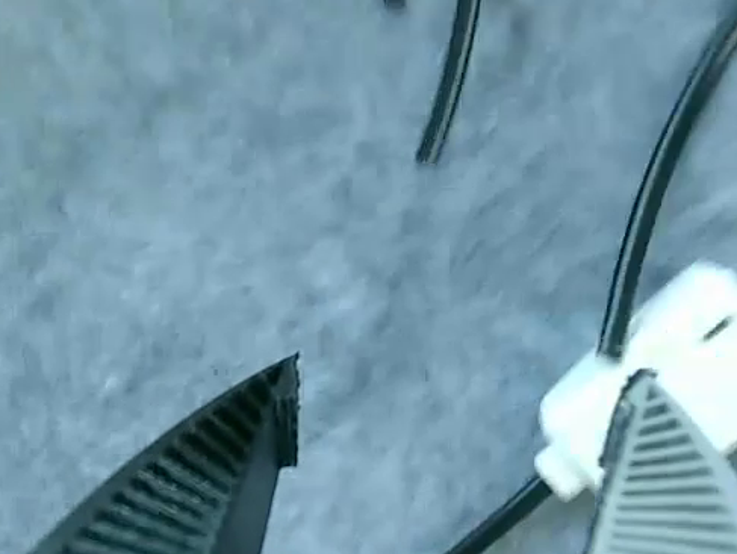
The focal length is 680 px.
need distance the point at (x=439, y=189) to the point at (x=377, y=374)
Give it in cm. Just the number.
4.7
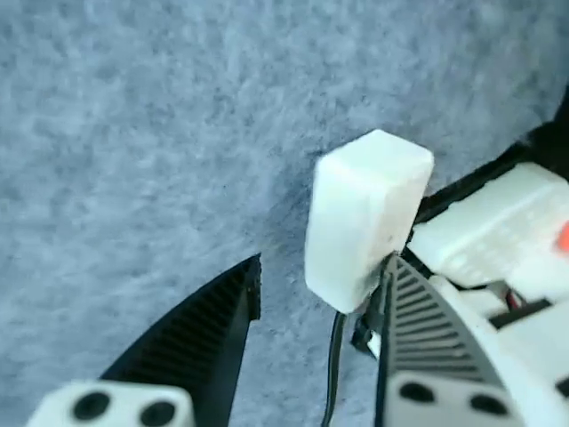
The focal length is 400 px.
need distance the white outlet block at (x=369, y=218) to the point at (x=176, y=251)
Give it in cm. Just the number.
6.4
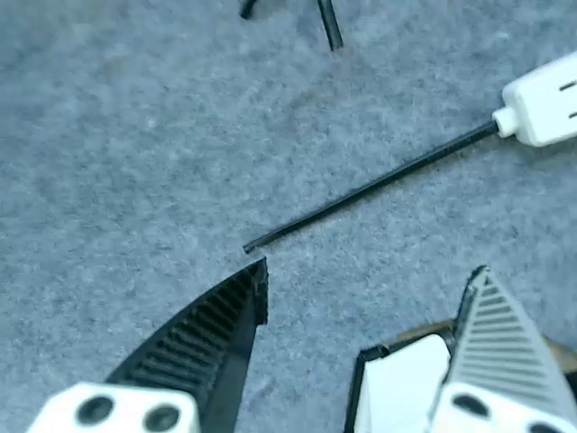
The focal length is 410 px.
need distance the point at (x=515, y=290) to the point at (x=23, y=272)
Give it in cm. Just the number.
26.5
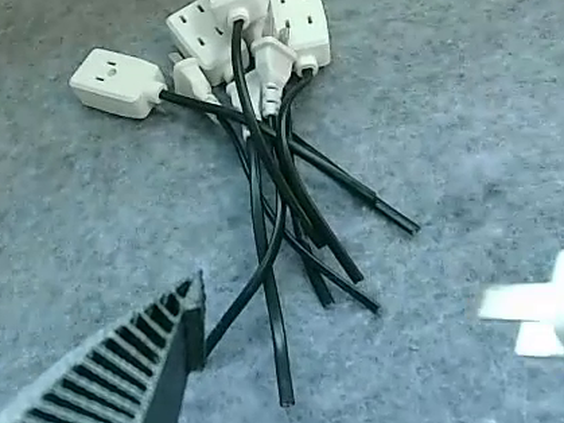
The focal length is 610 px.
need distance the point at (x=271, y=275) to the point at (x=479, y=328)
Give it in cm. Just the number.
8.4
